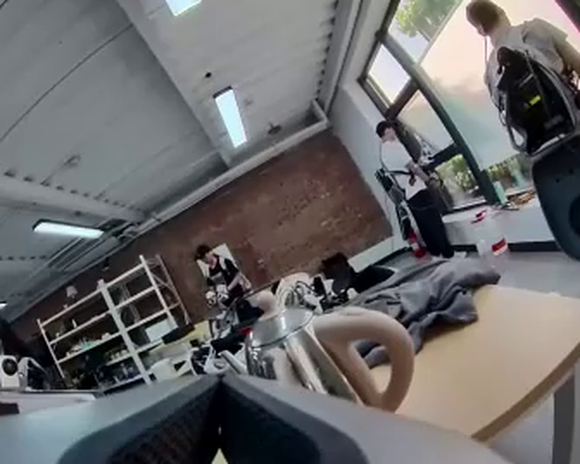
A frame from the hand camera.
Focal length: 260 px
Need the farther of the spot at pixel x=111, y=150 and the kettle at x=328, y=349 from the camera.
spot at pixel x=111, y=150
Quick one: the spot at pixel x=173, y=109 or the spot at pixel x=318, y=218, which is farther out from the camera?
spot at pixel x=318, y=218
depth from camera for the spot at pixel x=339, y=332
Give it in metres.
0.28
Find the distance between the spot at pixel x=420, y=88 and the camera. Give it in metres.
2.59
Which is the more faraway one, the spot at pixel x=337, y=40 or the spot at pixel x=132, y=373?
spot at pixel x=132, y=373
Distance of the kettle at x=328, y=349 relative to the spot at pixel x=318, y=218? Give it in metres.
4.13
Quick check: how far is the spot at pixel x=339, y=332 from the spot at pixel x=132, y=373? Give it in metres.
4.72
